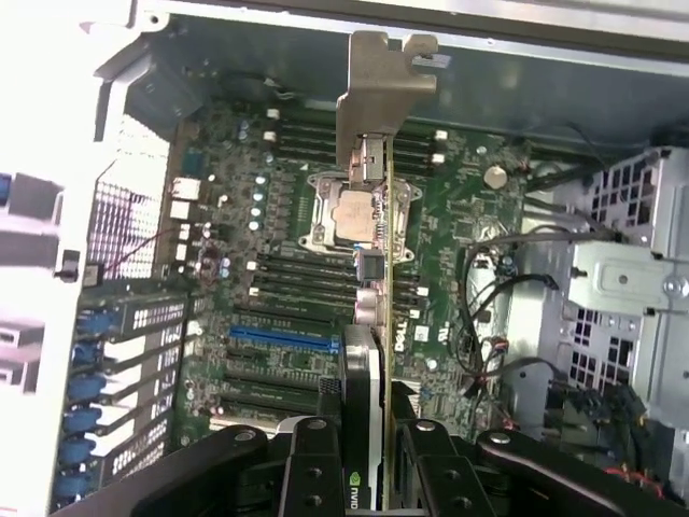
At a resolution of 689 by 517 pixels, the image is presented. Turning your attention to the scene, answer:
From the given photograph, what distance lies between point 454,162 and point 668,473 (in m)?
0.275

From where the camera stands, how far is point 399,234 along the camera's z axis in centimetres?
37.3

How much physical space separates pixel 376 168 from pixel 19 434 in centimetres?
46.4

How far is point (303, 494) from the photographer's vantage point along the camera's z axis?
0.245 feet

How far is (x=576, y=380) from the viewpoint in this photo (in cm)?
36.4

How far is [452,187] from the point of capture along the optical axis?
377mm

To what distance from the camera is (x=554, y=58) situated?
0.229 m

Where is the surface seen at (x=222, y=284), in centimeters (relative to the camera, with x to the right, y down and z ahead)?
(-10.9, 1.9, 38.3)

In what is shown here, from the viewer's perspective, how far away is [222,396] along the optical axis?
371 millimetres

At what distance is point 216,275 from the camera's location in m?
0.382

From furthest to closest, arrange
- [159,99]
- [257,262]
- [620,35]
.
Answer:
[257,262]
[159,99]
[620,35]

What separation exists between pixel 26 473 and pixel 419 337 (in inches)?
11.25

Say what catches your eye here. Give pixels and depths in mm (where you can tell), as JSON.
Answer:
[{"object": "gpu", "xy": [373, 284]}, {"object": "drive cage", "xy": [629, 292], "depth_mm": 291}]

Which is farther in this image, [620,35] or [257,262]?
[257,262]

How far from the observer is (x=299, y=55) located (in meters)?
0.281

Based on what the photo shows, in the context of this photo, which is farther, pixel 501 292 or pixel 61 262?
pixel 501 292

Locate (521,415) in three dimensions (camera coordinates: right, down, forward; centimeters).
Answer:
(16.1, 13.8, 38.2)

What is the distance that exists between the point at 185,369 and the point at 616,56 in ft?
1.285
